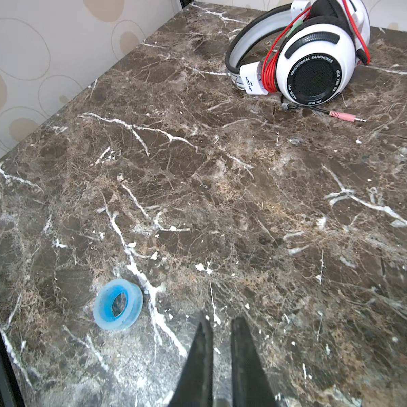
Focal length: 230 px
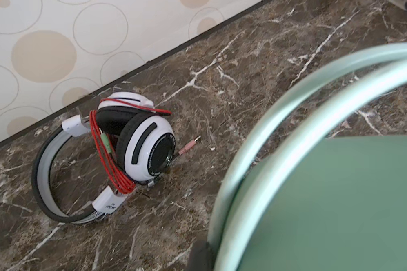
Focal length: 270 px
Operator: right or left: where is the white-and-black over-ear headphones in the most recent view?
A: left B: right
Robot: A
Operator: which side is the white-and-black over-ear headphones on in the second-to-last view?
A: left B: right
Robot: B
